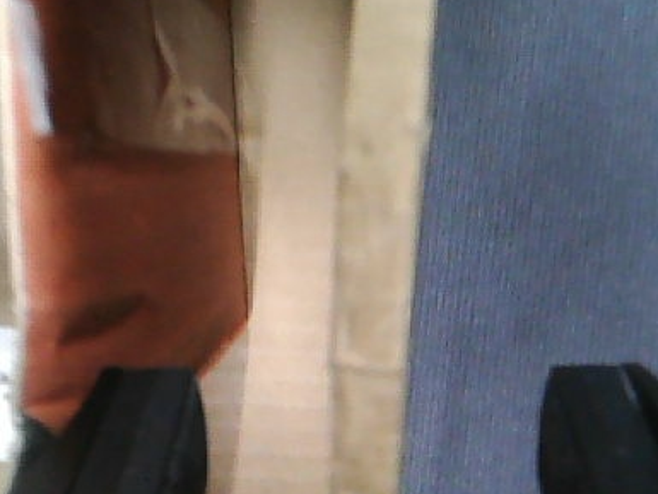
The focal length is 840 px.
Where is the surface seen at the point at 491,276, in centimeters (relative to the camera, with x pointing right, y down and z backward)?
(4.9, 0.9, -25.6)

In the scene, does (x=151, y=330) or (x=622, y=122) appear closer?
(x=151, y=330)

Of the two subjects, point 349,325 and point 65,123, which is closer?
point 349,325

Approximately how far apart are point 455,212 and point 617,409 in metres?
0.161

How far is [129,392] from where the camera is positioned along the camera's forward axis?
0.105 m

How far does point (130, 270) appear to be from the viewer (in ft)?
0.422

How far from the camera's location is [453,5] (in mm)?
249

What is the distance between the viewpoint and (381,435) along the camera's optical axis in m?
0.083

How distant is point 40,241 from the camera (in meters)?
0.104

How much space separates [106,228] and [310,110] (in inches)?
5.57

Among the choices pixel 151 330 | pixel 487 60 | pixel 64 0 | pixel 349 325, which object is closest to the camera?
pixel 349 325

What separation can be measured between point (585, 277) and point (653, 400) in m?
0.164

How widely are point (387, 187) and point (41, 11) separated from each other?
4.7 cm

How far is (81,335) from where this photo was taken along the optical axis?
114 mm

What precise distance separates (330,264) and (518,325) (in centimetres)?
6.0

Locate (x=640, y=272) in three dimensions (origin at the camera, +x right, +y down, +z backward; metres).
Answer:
(0.093, 0.008, -0.253)

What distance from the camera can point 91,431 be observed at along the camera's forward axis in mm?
98

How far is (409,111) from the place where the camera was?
0.077 metres

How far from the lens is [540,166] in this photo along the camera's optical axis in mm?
253

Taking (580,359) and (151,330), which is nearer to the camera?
(151,330)

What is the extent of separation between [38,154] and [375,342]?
0.047 m

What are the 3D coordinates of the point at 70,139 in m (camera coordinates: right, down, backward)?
(-0.032, -0.013, -0.106)

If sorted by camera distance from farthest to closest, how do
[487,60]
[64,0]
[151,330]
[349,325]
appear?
[487,60] > [151,330] > [64,0] > [349,325]
